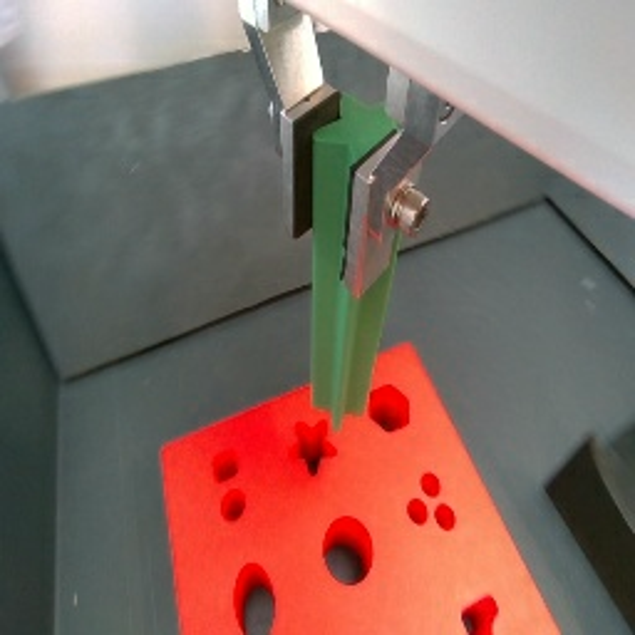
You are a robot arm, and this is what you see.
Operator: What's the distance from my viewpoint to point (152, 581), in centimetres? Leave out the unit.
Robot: 31
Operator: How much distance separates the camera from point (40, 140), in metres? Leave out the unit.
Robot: 0.37
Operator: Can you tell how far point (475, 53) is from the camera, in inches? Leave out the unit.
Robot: 3
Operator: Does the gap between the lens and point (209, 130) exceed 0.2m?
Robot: yes
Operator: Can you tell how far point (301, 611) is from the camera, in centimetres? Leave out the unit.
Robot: 25
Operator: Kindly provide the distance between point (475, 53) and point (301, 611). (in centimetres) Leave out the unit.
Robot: 26
